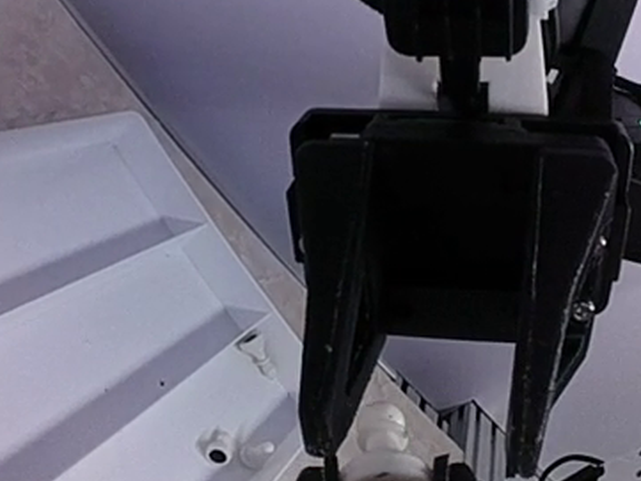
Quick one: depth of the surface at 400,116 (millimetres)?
~175 millimetres

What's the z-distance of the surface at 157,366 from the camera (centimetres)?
~38.8 centimetres

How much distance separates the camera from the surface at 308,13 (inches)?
~21.2 inches

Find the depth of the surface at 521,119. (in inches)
~6.5 inches

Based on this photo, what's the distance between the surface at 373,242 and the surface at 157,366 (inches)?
~10.9 inches

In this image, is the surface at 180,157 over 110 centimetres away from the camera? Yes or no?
No

